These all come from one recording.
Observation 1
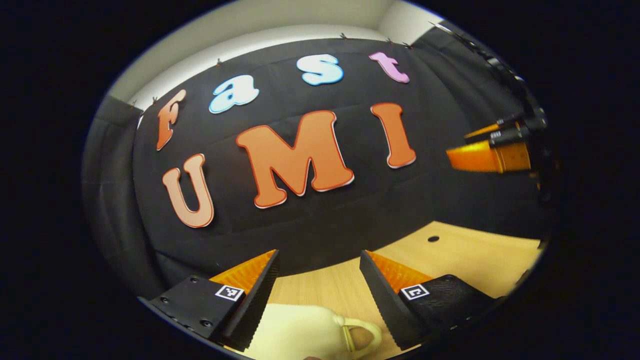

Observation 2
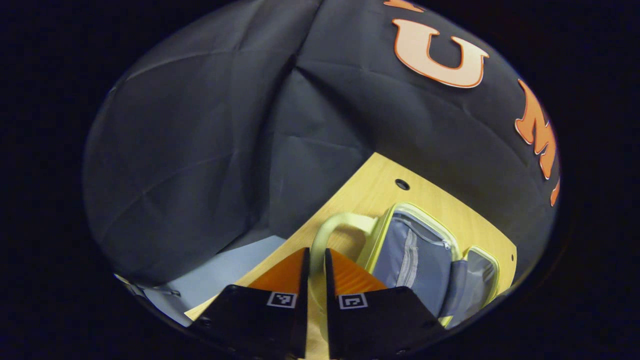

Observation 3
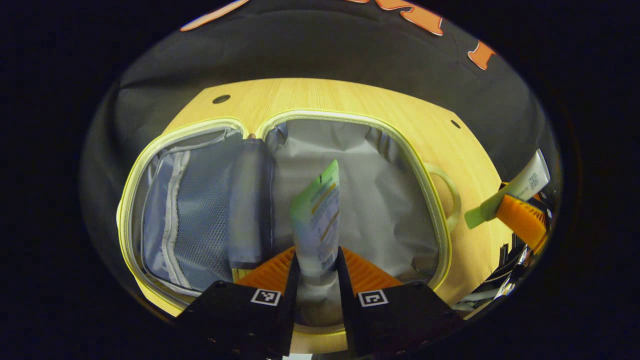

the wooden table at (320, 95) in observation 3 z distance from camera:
41.4 cm
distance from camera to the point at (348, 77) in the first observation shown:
48.9 cm
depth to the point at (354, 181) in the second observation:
39.1 cm
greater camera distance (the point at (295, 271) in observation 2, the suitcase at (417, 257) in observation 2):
the suitcase at (417, 257) in observation 2
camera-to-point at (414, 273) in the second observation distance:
19.1 cm
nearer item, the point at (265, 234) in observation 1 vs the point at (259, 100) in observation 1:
the point at (259, 100) in observation 1
